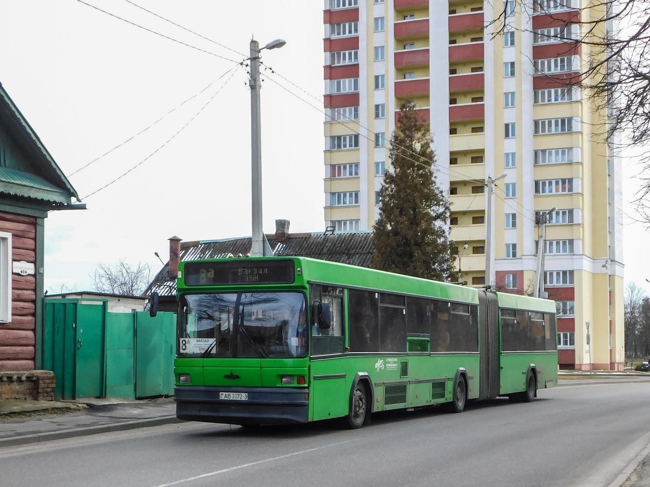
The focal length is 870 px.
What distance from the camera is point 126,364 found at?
19.9 metres

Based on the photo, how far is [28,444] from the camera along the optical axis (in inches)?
520

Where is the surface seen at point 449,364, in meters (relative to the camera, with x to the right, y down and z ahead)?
(2.84, 2.75, 19.92)

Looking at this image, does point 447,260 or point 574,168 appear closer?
point 447,260

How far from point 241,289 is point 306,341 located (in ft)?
4.63

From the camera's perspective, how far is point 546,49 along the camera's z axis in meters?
74.2

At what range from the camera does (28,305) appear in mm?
18267

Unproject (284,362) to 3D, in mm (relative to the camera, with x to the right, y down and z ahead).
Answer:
(-639, 1856, 13656)

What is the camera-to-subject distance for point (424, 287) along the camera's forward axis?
18.9 metres

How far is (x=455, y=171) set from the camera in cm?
7725

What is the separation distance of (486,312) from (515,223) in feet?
176

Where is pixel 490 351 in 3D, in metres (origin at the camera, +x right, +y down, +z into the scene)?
(4.26, 2.79, 22.58)

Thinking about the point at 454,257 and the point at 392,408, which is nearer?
the point at 392,408

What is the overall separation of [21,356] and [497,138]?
62430 mm

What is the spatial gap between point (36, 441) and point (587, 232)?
6665 centimetres

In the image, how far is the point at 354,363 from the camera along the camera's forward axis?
15.3m

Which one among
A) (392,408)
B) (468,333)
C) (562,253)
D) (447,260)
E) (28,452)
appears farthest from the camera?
(562,253)

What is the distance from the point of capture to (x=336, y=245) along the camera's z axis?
52969 mm

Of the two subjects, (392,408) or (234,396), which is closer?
(234,396)

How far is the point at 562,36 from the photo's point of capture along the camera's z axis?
9.32 metres

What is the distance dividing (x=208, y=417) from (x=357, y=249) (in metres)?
37.3

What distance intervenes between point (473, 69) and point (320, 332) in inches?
2679

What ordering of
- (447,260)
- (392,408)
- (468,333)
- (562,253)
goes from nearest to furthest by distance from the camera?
(392,408), (468,333), (447,260), (562,253)
